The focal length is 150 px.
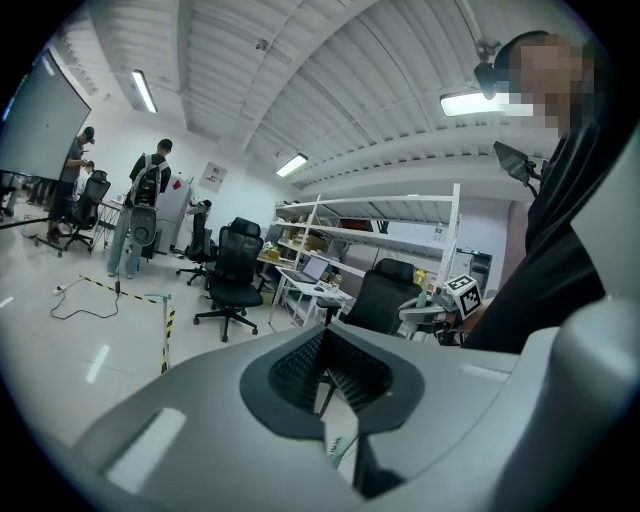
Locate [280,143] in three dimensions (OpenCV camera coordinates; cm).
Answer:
(-86.1, -227.6, 268.8)

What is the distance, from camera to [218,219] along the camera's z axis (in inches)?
120.12

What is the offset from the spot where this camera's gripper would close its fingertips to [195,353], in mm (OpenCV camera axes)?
(-1013, 747, 751)

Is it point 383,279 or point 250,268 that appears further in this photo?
point 250,268

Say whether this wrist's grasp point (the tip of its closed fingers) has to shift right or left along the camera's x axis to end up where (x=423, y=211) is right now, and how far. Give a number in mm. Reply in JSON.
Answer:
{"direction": "right", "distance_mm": 1117}

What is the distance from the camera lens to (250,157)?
127.24 inches

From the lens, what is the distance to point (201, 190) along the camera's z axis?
2692 mm

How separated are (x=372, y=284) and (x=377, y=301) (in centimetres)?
16.2

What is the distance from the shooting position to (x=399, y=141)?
169.4 cm

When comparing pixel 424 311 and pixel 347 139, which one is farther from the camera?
pixel 347 139

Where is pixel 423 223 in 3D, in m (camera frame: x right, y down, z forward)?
(1.301, -0.379, 1.719)

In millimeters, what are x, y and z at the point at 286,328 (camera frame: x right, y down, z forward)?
(-470, 1001, 1855)

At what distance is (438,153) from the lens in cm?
162.1

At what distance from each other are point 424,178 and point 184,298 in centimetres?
359.6

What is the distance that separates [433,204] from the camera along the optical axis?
4.053ft

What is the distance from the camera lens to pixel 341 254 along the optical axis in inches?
161.59

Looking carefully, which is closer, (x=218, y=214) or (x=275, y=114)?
(x=275, y=114)

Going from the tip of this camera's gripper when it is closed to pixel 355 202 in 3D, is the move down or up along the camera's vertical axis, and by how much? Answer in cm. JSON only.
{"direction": "up", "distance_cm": 74.2}

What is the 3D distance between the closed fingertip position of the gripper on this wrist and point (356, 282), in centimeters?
347.9

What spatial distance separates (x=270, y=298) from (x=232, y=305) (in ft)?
4.075

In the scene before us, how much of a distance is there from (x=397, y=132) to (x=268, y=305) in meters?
3.230

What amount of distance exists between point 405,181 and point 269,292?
280.3cm

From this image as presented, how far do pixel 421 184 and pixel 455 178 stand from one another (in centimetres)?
52.6

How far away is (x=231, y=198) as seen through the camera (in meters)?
3.164

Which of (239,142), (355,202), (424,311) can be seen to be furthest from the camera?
(239,142)

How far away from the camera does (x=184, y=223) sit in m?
2.587

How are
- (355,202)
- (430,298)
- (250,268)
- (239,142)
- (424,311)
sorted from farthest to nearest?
(239,142), (355,202), (250,268), (430,298), (424,311)
